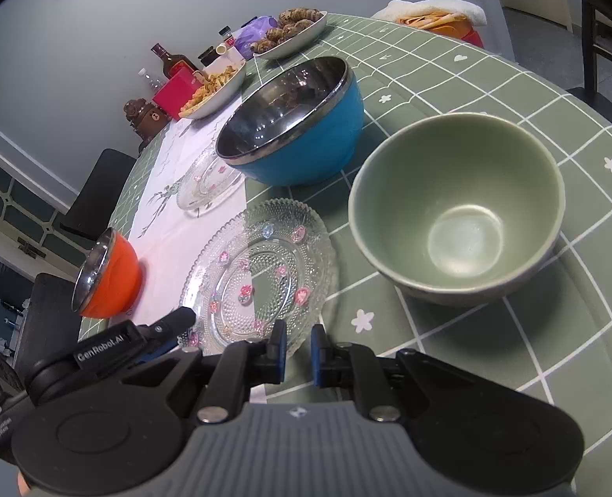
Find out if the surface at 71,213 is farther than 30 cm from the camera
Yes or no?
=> yes
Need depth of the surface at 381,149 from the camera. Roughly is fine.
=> 14 cm
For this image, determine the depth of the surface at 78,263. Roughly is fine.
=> 157 cm
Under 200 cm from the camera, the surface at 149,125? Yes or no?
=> yes
